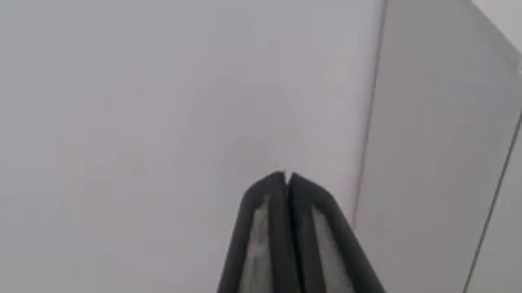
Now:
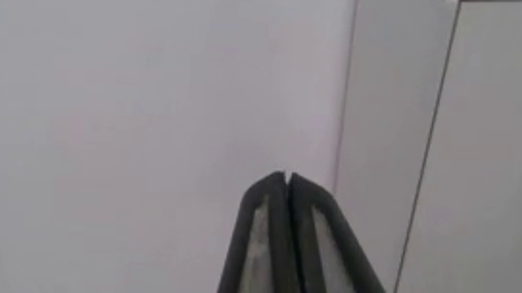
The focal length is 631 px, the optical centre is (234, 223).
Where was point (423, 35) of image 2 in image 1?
[475, 101]
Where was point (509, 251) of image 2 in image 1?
out of view
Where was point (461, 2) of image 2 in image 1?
out of view
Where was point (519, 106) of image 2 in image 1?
out of view
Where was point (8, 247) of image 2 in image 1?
out of view
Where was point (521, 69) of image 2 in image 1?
out of view
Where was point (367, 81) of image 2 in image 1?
[395, 135]
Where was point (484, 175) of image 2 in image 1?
out of view
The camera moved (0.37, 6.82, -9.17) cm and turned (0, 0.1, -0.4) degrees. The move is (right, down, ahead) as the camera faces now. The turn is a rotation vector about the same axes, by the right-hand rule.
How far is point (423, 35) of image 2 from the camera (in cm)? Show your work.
In image 1: (475, 101)
Lens distortion: small
Without the rotation = (475, 101) rotated by (0, -0.1, 0.4) degrees = (475, 103)
Shift in y = 103 - 35 = 68 px
Pixels from centre = 103 - 223 = -120 px
Depth = (focal length · move down - pixels from centre · move ahead) / shift = (631 · 6.82 - (-120) · (-9.17)) / 68 = (4303.42 - 1100.4) / 68 = 3203.02 / 68 = 47.1 cm
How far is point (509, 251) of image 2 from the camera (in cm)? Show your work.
In image 1: out of view, so can't triangulate
Depth by eye ≈ 55.6 cm
